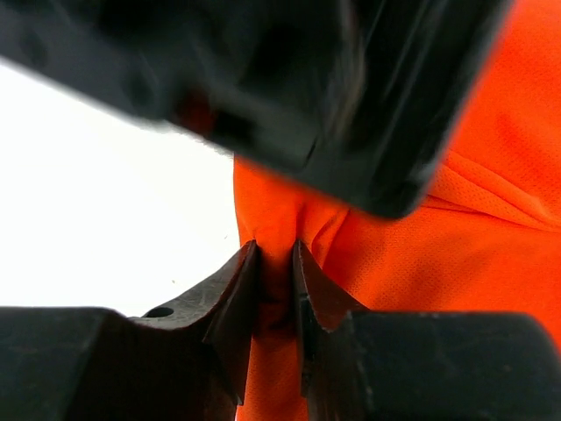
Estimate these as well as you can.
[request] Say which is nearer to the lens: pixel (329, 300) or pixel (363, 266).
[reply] Pixel (329, 300).
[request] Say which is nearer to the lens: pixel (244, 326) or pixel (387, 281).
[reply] Pixel (244, 326).
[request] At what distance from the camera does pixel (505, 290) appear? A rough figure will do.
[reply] 15 centimeters.
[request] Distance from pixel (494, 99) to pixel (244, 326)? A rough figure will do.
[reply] 14 centimeters.
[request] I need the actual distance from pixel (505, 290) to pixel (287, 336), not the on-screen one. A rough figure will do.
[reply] 10 centimeters.
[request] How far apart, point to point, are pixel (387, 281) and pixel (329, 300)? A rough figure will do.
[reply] 7 centimeters.
